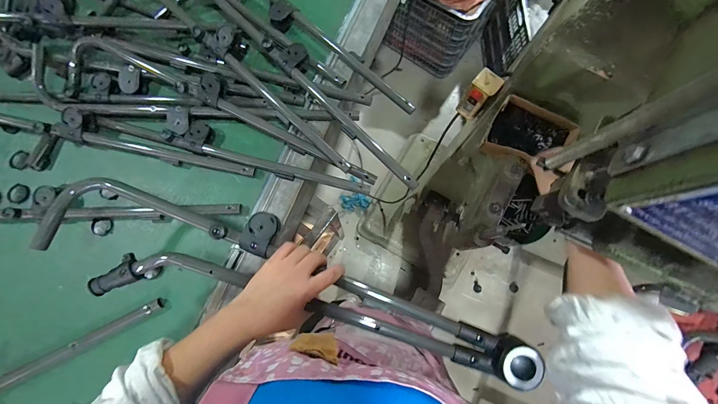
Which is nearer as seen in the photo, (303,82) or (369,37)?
(303,82)

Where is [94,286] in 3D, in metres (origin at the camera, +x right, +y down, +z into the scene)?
(-0.358, 0.114, 0.414)

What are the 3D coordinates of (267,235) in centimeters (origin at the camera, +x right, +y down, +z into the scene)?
(-12.6, 4.6, 41.9)

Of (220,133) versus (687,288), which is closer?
(687,288)

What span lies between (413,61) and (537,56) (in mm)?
1234

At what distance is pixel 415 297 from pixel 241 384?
3.341 feet

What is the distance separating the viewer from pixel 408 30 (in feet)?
4.829

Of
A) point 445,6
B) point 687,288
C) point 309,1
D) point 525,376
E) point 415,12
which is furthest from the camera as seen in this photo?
point 415,12

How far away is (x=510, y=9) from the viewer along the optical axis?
1356mm

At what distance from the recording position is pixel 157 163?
0.596 metres

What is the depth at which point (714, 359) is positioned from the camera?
0.478m

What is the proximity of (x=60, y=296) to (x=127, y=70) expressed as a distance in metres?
0.435

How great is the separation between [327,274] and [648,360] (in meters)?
0.330

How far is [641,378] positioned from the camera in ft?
0.905

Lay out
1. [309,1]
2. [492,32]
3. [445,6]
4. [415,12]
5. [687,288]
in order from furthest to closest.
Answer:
[492,32], [415,12], [445,6], [309,1], [687,288]

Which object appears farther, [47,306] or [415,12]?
[415,12]

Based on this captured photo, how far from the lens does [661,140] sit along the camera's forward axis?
0.160 metres

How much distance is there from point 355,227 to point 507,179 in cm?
95.5

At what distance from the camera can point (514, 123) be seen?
0.554 metres

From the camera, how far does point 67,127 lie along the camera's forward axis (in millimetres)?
570

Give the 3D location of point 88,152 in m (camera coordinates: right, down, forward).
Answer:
(-0.540, -0.099, 0.610)

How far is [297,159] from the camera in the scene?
580mm

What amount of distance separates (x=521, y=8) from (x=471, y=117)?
0.961m
